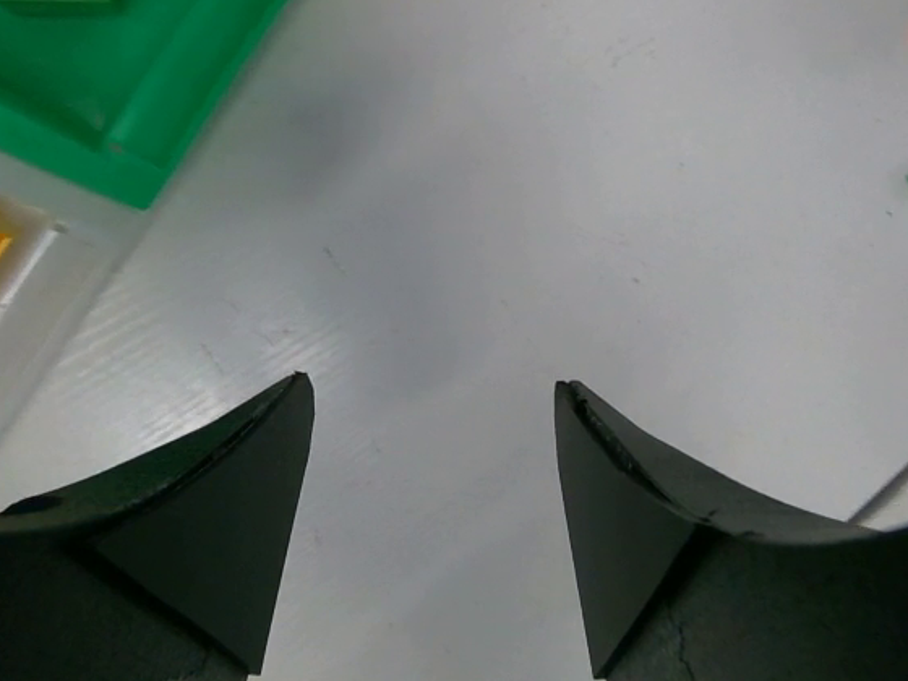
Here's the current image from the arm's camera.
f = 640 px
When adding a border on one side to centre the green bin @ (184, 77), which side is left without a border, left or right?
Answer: right
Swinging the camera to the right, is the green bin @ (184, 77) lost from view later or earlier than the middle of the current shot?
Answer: earlier
